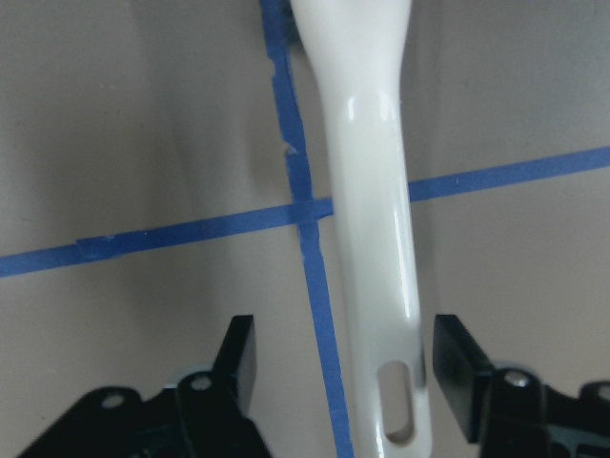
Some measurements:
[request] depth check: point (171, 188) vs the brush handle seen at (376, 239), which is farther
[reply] point (171, 188)
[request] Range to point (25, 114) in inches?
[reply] approx. 7.0 inches
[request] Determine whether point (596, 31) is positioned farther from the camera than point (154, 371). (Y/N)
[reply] N
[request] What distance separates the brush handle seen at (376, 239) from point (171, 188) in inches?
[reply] approx. 4.0 inches
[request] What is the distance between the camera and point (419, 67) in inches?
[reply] approx. 7.4 inches
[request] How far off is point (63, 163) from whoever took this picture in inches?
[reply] approx. 7.3 inches
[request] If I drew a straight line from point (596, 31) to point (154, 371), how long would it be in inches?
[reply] approx. 10.2 inches
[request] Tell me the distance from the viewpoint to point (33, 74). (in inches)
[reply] approx. 6.8 inches
